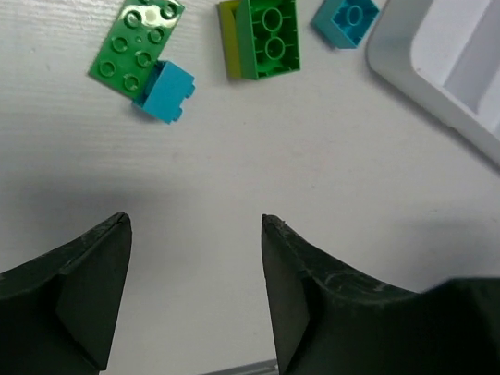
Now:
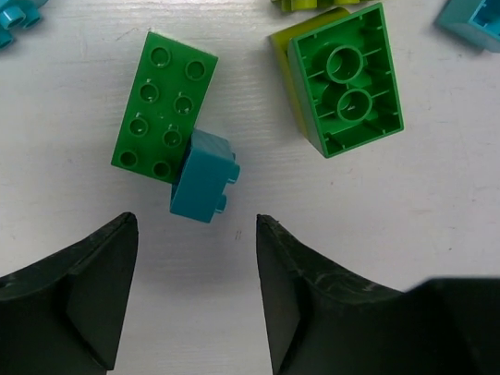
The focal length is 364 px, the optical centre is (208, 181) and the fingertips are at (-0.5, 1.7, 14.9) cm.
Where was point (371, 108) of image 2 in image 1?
[283, 52]
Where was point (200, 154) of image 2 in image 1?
[172, 67]
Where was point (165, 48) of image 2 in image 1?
out of view
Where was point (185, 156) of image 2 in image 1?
[152, 74]
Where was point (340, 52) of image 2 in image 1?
[269, 12]
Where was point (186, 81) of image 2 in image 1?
[160, 18]
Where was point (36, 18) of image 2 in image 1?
out of view
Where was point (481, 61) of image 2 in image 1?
[333, 54]
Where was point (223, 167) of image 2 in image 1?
[185, 81]
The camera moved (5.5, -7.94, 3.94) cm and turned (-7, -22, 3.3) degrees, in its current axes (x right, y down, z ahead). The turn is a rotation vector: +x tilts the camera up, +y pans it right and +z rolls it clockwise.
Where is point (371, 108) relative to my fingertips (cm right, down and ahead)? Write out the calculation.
In image 1: (283, 52)
Lens distortion: small
With the camera's turn undone = (283, 52) rotated by (7, 22, -3.3) degrees = (449, -40)
Disparity in y = -40 - 108 = -148 px
Pixels from centre = -40 - 181 = -221 px
Depth = (focal length * move down - pixels from centre * move ahead) / disparity = (364 * (-7.94) - (-221) * 3.94) / (-148) = (-2890.16 - (-870.74)) / (-148) = -2019.42 / (-148) = 13.6 cm
Right of the camera = (x - centre x) * depth / focal length = (371 - 208) * 13.6 / 364 = 6.1 cm
Down from the camera = (y - centre y) * depth / focal length = (108 - 181) * 13.6 / 364 = -2.7 cm
From the fingertips = (right, down, depth) - fingertips = (6.1, -2.7, 13.6) - (-0.5, 1.7, 14.9) = (6.6, -4.4, -1.3) cm
Is that point where the fingertips would close? no
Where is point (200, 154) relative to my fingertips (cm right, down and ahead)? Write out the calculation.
In image 1: (172, 67)
Lens distortion: small
With the camera's turn undone = (172, 67) rotated by (7, 22, -3.3) degrees = (308, 9)
Disparity in y = 9 - 154 = -145 px
Pixels from centre = 9 - 181 = -172 px
Depth = (focal length * move down - pixels from centre * move ahead) / disparity = (364 * (-7.94) - (-172) * 3.94) / (-145) = (-2890.16 - (-677.68)) / (-145) = -2212.48 / (-145) = 15.3 cm
Right of the camera = (x - centre x) * depth / focal length = (200 - 208) * 15.3 / 364 = -0.3 cm
Down from the camera = (y - centre y) * depth / focal length = (154 - 181) * 15.3 / 364 = -1.1 cm
From the fingertips = (right, down, depth) - fingertips = (-0.3, -1.1, 15.3) - (-0.5, 1.7, 14.9) = (0.2, -2.8, 0.4) cm
Is that point where the fingertips would close? no
